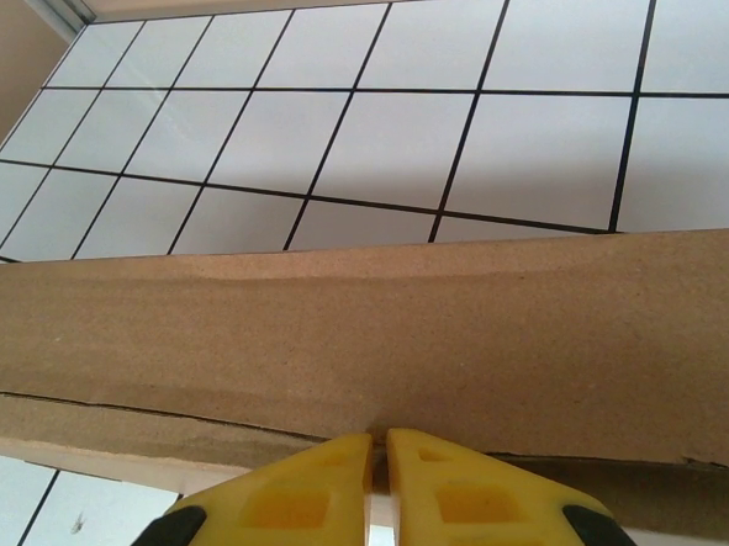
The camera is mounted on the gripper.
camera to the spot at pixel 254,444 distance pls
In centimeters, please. 9.9
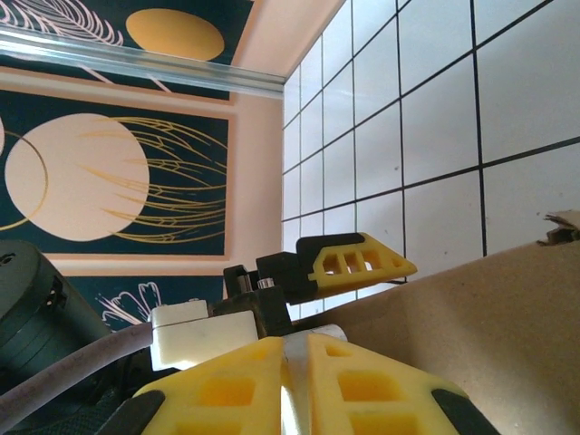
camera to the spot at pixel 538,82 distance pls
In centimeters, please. 24.4
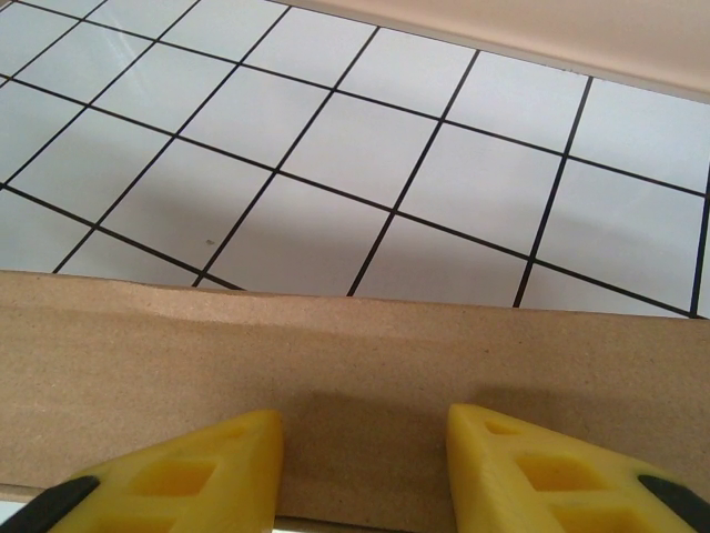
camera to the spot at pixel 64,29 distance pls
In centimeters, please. 45.2
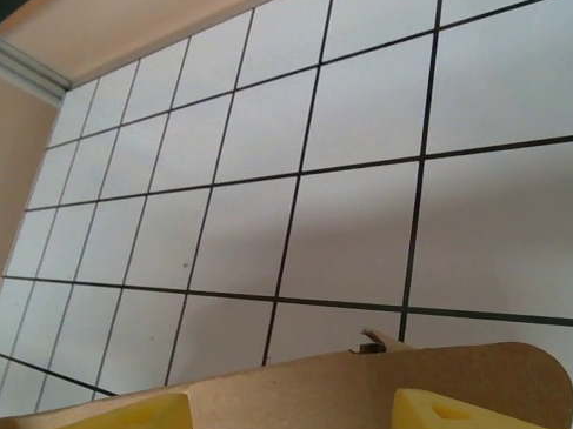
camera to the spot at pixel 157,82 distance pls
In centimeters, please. 56.2
